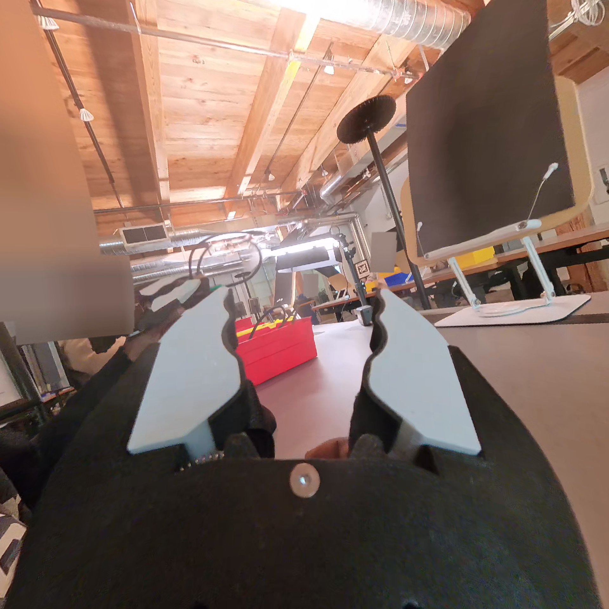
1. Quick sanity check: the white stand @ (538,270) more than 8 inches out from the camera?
Yes
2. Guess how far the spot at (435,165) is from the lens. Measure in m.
0.58 meters
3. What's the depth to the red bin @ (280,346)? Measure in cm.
59 centimeters
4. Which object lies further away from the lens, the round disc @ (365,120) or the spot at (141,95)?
The spot at (141,95)
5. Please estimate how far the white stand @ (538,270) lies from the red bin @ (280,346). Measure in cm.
52 centimeters
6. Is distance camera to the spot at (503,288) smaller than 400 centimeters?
Yes
